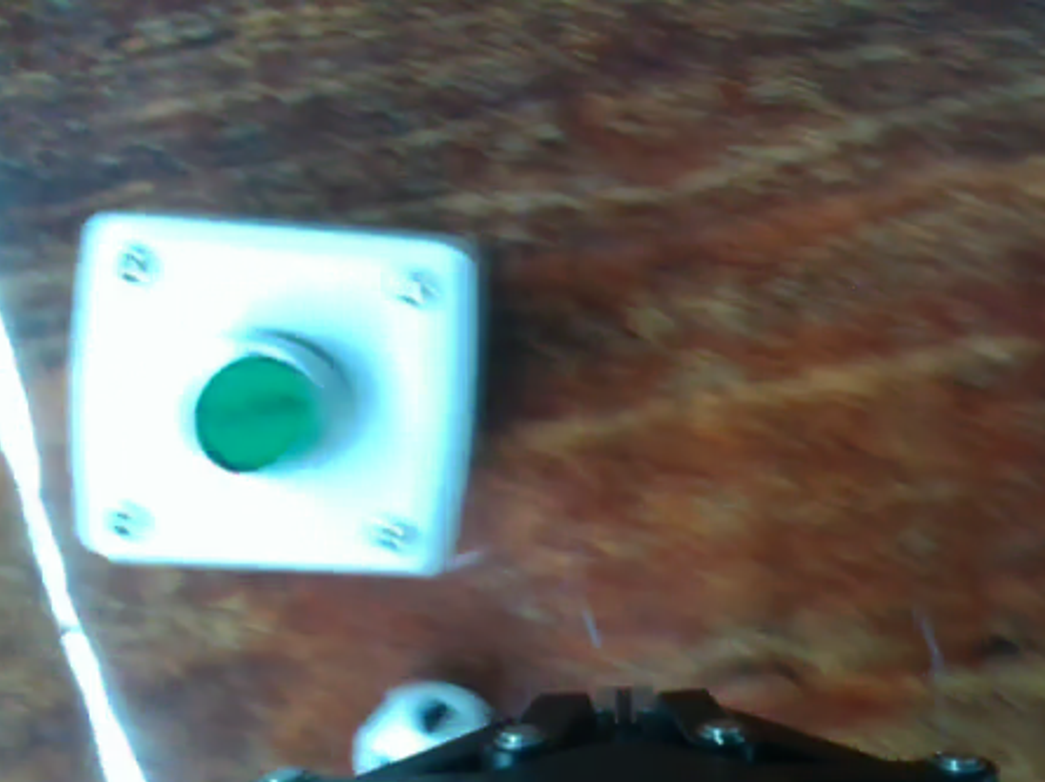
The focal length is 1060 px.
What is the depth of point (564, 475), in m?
0.296
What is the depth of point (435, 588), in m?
0.300
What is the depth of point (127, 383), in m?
0.209
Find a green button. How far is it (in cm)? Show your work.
Position in the image: (261, 419)
Edges: (199, 438), (314, 385)
Size in the image = √((314 − 199)² + (438 − 385)²) = 127 px
Actual size ≈ 2.4 cm
Depth = focal length × actual size / size in the image = 1060 × 2.4 / 127 = 20.0 cm
